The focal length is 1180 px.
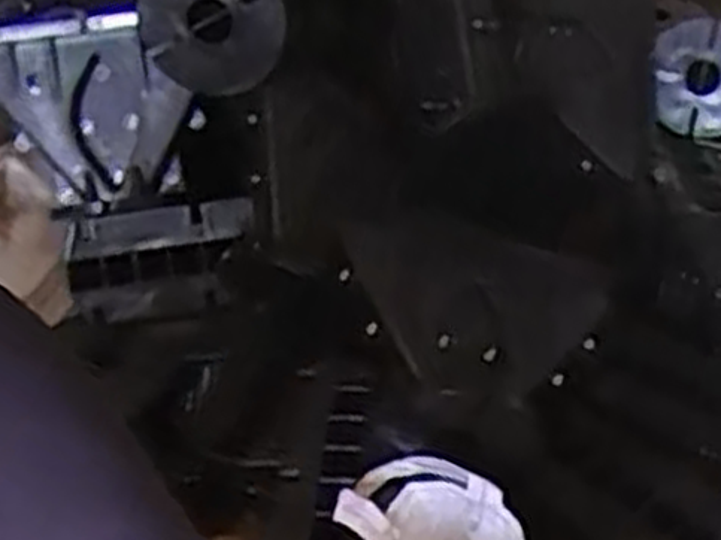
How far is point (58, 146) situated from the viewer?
0.990 m

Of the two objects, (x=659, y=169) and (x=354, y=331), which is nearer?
(x=354, y=331)

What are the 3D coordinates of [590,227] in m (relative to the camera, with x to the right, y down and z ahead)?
(0.192, -0.035, 0.974)

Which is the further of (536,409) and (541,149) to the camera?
(541,149)

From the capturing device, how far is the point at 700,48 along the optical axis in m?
1.164

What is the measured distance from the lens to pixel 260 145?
95.6 cm

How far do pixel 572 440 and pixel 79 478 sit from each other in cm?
58.0

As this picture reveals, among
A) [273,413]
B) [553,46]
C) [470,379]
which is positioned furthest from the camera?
[553,46]

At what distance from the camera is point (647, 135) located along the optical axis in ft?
3.390

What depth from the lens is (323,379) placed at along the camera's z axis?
91.9 cm

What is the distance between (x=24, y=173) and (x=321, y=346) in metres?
0.319

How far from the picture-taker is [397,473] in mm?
824

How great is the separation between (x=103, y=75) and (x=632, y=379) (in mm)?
501

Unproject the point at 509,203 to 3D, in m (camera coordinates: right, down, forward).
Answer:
(0.124, -0.055, 0.974)

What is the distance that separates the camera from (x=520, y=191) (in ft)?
3.207

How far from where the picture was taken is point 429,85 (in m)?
0.977

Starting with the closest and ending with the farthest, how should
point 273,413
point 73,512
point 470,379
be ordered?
point 73,512, point 470,379, point 273,413

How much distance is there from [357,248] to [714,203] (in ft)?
1.041

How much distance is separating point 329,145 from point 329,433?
244mm

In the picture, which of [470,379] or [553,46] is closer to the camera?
[470,379]

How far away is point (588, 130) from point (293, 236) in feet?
0.930

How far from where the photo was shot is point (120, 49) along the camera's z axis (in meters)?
0.986

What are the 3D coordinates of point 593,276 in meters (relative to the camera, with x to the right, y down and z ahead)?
(0.190, 0.006, 0.953)
